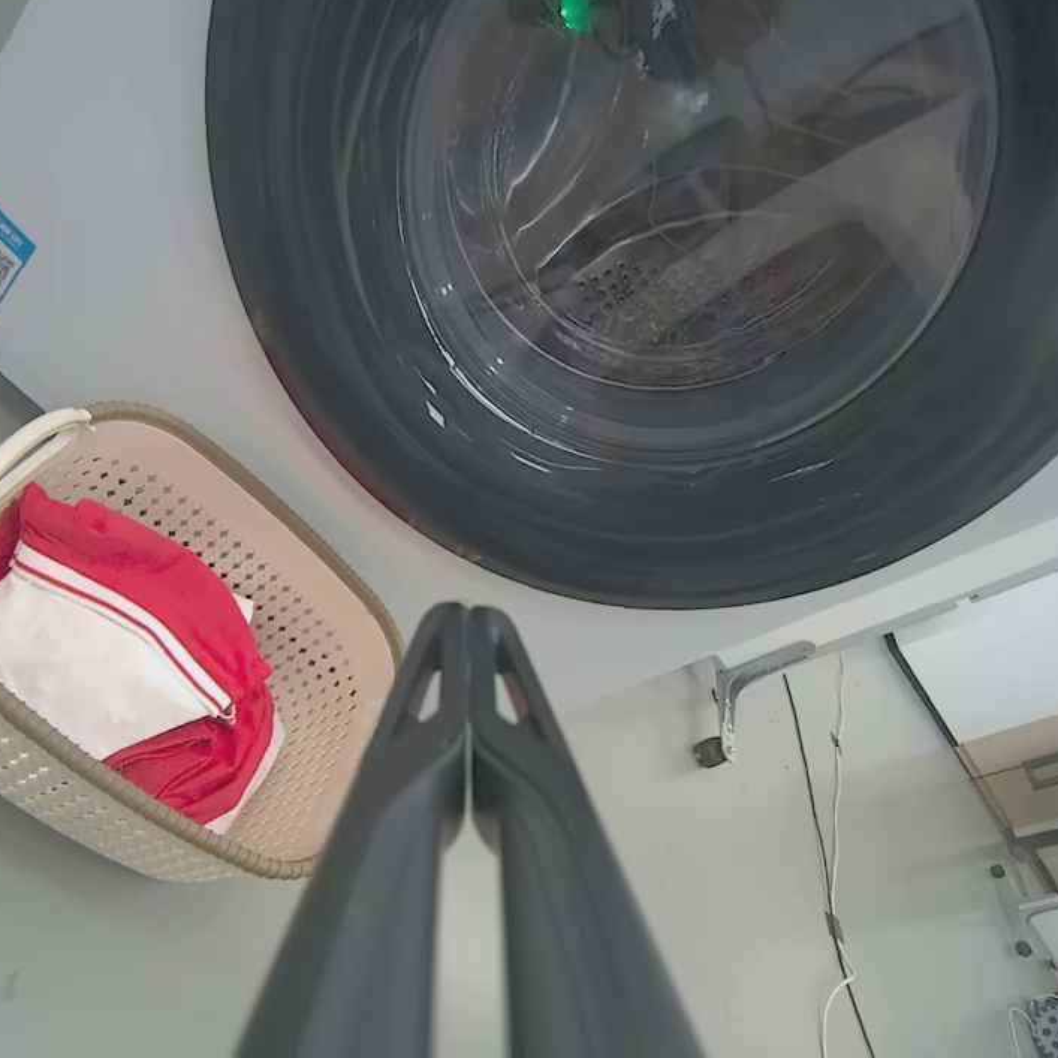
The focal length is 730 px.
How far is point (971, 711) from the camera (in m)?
3.352
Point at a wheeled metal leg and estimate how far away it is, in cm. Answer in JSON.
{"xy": [742, 674], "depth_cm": 132.7}
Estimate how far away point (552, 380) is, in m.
0.463
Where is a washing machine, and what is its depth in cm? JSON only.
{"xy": [729, 307], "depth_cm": 42.8}
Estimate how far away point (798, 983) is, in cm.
116.5
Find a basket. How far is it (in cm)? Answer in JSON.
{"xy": [117, 454], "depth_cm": 45.8}
